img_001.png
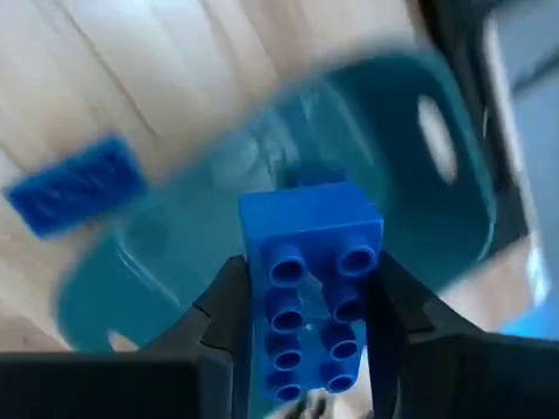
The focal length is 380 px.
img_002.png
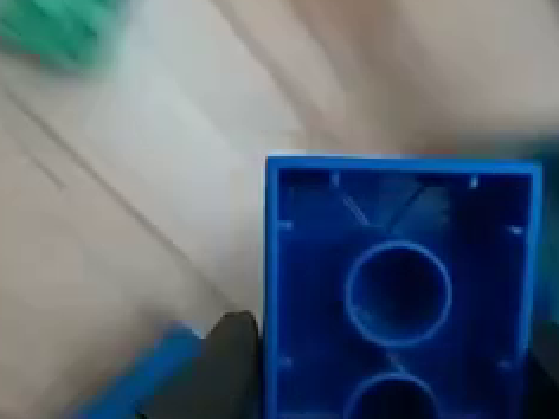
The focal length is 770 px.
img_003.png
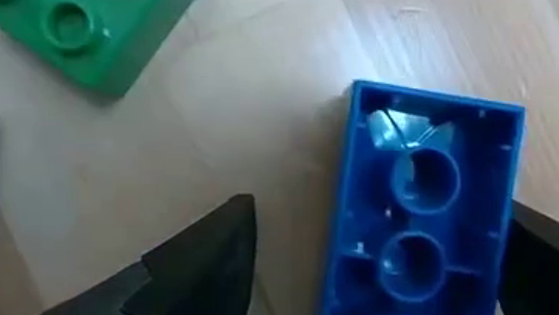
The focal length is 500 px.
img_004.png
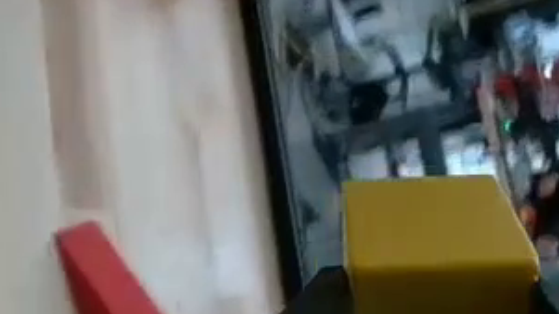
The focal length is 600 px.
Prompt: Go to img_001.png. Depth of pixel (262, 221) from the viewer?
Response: 9.0 centimeters

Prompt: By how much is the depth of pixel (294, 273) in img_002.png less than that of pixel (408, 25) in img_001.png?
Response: 14.4 centimeters

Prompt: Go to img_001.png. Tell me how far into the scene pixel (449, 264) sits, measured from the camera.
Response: 22.2 centimeters

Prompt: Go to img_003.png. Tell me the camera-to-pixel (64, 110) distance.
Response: 10.7 centimeters

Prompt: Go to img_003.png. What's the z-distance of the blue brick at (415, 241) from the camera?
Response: 8.4 centimeters

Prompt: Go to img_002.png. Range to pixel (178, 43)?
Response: 22.7 centimeters

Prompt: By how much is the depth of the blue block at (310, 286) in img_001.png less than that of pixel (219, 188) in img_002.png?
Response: 15.0 centimeters

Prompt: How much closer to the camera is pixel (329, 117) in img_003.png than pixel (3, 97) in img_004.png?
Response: 19.5 centimeters

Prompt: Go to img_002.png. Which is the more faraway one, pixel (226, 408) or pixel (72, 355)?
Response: pixel (72, 355)

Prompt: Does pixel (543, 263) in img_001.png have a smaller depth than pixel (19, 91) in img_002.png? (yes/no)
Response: no

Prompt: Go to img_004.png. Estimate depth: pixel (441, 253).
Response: 9.6 centimeters

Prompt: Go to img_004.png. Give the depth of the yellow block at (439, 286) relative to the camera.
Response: 9.4 centimeters

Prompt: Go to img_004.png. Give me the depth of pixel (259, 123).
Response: 54.2 centimeters

